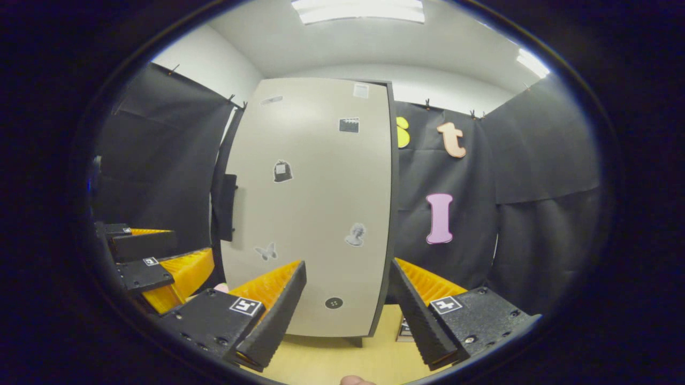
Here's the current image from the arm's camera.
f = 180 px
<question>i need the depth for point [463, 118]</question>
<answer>826 millimetres</answer>
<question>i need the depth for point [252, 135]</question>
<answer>282 millimetres</answer>
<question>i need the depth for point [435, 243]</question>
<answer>724 millimetres</answer>
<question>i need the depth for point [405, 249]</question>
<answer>741 millimetres</answer>
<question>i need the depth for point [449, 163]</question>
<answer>791 millimetres</answer>
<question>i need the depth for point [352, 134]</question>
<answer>318 millimetres</answer>
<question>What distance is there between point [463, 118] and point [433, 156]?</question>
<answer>474 millimetres</answer>
